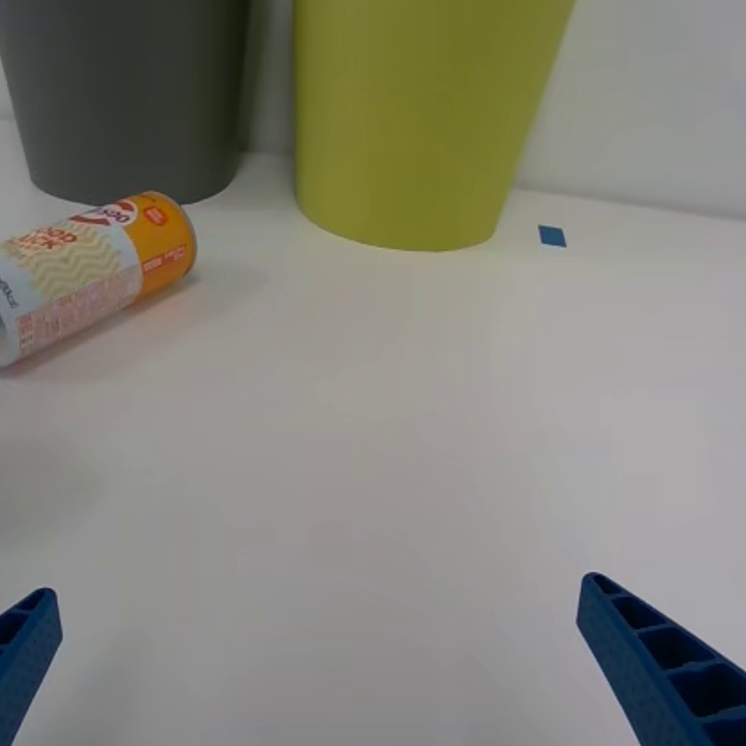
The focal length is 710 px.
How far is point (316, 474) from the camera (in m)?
0.299
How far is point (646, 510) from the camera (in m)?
0.299
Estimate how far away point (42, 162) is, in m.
0.501
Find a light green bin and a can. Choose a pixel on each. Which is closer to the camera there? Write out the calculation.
Light green bin: at (431, 11), depth ~ 39.8 cm
Can: at (17, 298), depth ~ 31.2 cm
Compare the depths: 31.2 < 39.8
Closer to the camera: can
